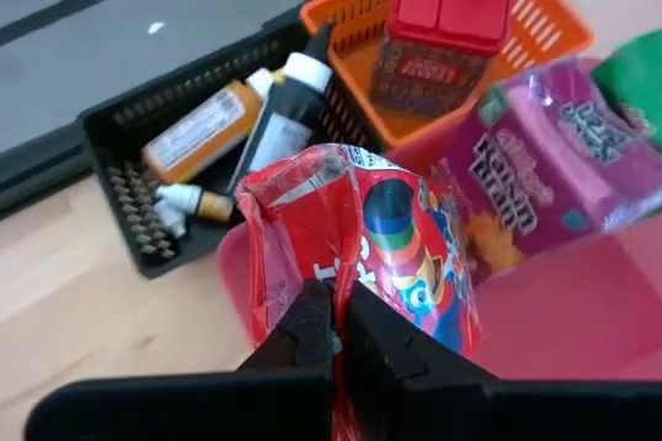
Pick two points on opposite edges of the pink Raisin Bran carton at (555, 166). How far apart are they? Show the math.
Actual size ≈ 6.7 cm
Edge pixels: (520, 74), (581, 235)
Size in pixels = √((581 - 520)² + (235 - 74)²) = 172 px
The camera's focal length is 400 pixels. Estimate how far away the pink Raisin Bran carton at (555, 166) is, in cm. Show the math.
Depth = focal length × actual size / size in pixels = 400 × 6.7 / 172 = 15.6 cm
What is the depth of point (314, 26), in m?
0.24
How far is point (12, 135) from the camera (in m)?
1.19
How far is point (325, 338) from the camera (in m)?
0.07
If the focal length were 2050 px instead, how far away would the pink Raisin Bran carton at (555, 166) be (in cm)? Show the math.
Depth = focal length × actual size / size in pixels = 2050 × 6.7 / 172 = 79.9 cm
